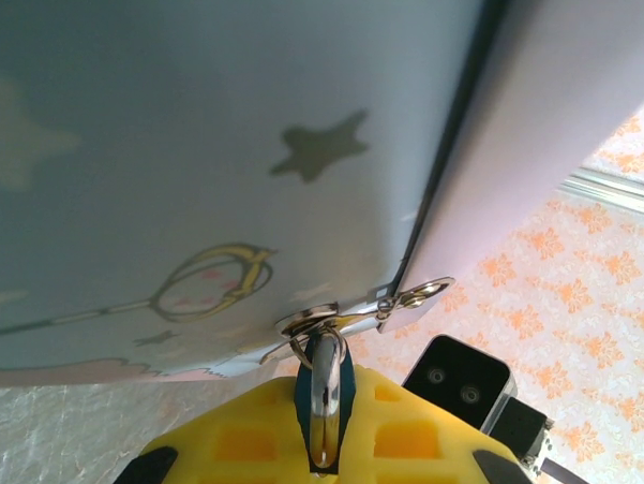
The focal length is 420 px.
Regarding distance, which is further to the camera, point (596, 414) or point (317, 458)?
point (596, 414)

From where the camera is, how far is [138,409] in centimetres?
26.8

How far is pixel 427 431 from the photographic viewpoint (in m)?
0.069

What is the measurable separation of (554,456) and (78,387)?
2.220 feet

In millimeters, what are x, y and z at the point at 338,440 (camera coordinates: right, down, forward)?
(3, 32, 67)

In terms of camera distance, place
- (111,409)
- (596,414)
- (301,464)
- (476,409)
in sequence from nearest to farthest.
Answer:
(301,464), (476,409), (111,409), (596,414)

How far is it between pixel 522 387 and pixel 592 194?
13.87 inches

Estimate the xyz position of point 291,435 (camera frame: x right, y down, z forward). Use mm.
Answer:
(-5, 32, 69)

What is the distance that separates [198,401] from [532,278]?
577mm

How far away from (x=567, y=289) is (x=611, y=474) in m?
0.275

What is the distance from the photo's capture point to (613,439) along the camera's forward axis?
624mm

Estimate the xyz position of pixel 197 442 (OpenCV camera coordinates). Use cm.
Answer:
(-1.9, 3.1, 6.5)

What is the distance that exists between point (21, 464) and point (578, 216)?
0.807 metres

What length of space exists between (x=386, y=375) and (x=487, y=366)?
50.2 cm

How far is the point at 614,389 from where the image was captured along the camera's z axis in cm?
64.5

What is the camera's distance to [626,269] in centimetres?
69.6

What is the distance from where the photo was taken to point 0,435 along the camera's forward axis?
16.7 cm

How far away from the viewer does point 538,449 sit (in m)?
0.188

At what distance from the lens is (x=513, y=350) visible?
2.215 ft

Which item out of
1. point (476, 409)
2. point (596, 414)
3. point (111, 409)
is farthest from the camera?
point (596, 414)

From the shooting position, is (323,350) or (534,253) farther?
(534,253)

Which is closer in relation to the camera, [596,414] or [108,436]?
[108,436]

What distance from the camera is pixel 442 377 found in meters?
0.202
